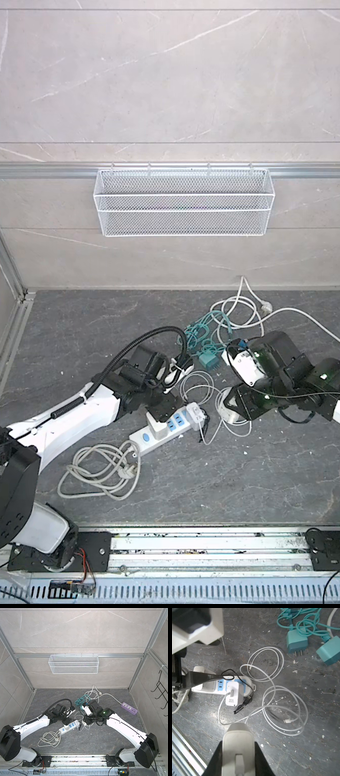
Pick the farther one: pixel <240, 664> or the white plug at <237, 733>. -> Pixel <240, 664> lies farther out.
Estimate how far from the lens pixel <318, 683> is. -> Pixel <318, 683> sits about 26.1 centimetres away.
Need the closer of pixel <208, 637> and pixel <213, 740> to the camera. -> Pixel <208, 637>, I think.
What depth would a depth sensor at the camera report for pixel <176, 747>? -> I'd estimate 28.1 centimetres.
